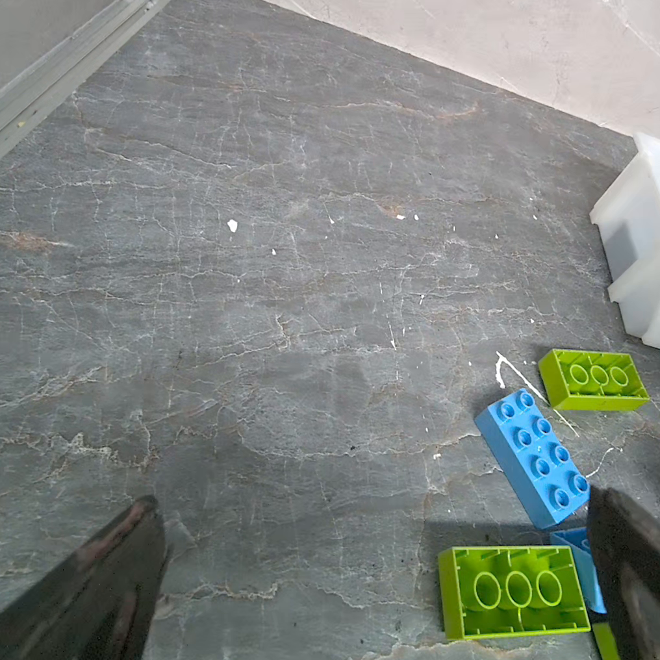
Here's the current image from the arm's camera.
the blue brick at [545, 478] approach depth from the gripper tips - 10.4 cm.
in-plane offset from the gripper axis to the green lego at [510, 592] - Right 6.2 cm and down 12.9 cm.
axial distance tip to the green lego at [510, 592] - 5.9 cm.
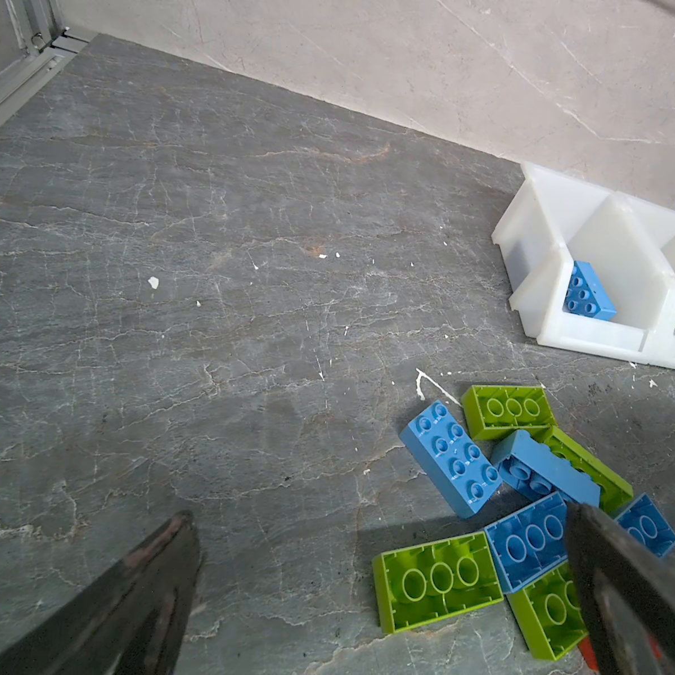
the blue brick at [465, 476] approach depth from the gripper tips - 10.9 cm.
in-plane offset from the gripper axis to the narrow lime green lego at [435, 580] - Right 2.7 cm and down 12.1 cm.
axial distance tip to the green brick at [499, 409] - 15.4 cm.
